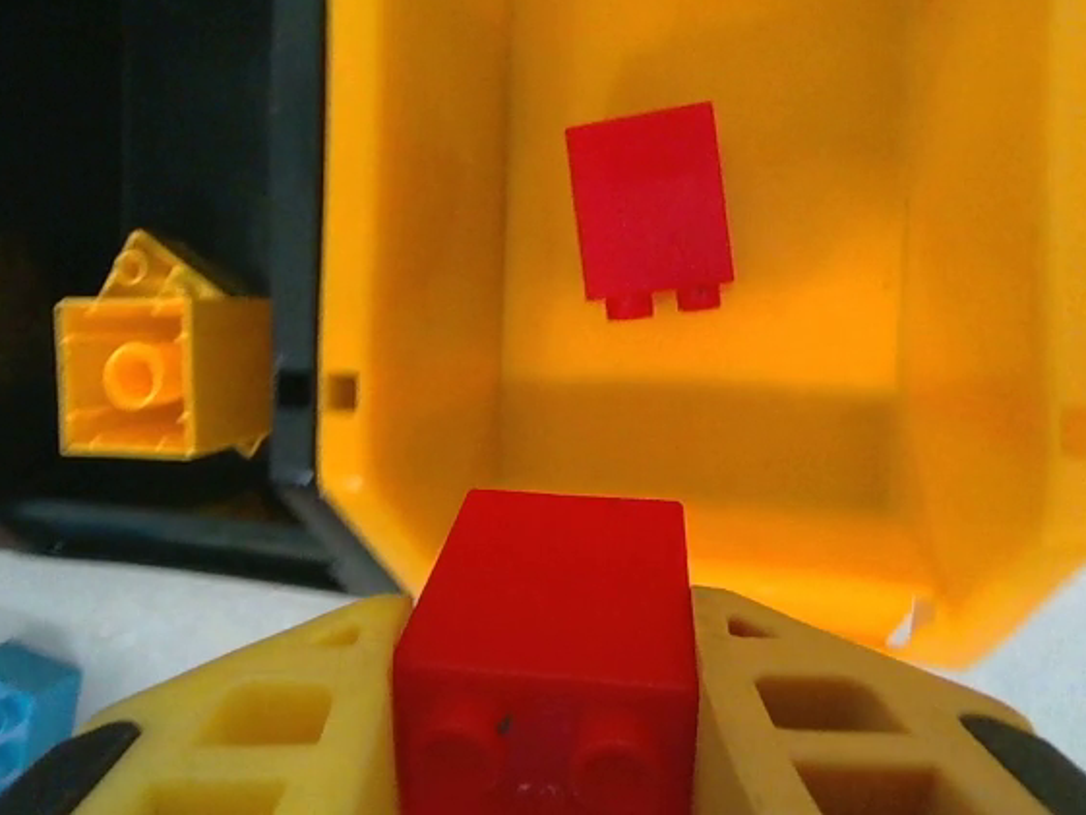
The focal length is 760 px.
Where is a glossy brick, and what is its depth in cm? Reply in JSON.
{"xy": [546, 680], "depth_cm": 6.5}
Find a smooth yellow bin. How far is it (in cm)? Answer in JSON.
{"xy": [881, 436], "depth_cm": 18.1}
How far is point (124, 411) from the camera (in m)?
0.161
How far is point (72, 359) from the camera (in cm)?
15.7
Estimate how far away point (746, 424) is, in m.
0.189
